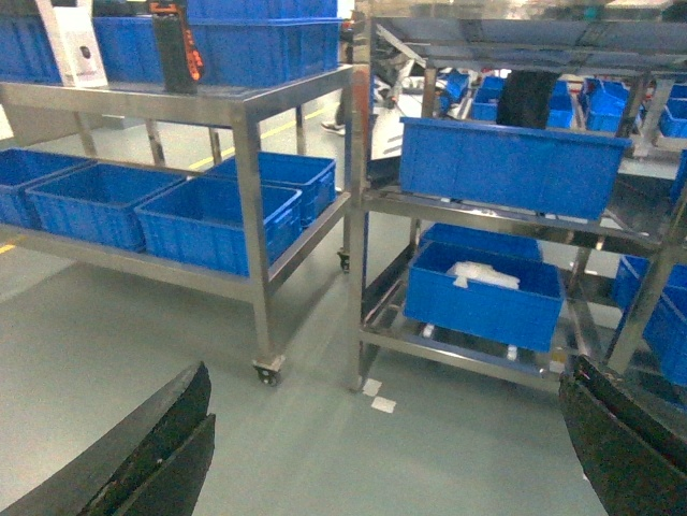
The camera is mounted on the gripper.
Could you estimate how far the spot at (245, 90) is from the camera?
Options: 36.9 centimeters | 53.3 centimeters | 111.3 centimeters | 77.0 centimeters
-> 111.3 centimeters
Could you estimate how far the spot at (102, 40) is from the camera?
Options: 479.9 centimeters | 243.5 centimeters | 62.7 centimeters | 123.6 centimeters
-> 123.6 centimeters
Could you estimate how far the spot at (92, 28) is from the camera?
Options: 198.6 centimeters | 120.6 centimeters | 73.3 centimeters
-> 120.6 centimeters
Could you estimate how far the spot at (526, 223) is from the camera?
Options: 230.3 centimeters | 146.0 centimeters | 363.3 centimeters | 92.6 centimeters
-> 92.6 centimeters
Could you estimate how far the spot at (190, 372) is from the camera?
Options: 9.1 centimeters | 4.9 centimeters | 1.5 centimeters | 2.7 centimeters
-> 9.1 centimeters
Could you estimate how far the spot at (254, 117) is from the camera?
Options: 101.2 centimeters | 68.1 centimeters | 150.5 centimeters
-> 101.2 centimeters
